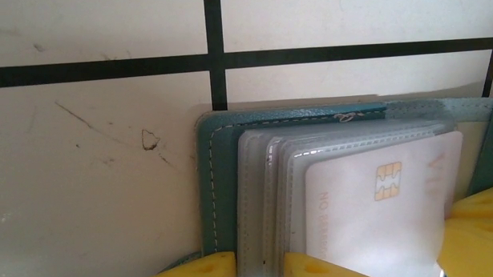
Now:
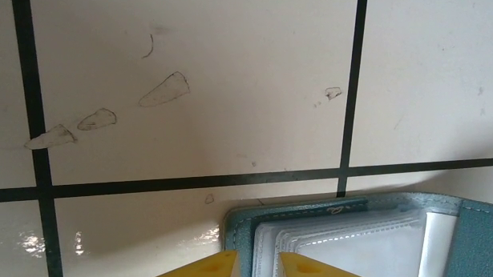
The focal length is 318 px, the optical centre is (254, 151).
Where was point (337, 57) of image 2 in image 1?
out of view
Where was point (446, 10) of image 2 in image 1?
out of view
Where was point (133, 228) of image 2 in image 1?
out of view
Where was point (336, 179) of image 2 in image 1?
[205, 74]
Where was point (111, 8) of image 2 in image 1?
out of view
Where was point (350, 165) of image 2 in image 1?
[227, 49]
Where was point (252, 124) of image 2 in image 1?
out of view
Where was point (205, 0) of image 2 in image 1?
out of view
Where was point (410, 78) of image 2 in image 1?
out of view
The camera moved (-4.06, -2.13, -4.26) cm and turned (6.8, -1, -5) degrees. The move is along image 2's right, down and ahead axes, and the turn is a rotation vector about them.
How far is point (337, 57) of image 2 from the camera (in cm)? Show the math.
Match in image 1: out of view, so can't triangulate
Estimated depth: about 11.0 cm
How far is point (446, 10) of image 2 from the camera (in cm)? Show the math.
Match in image 1: out of view, so can't triangulate
Estimated depth: about 11.9 cm
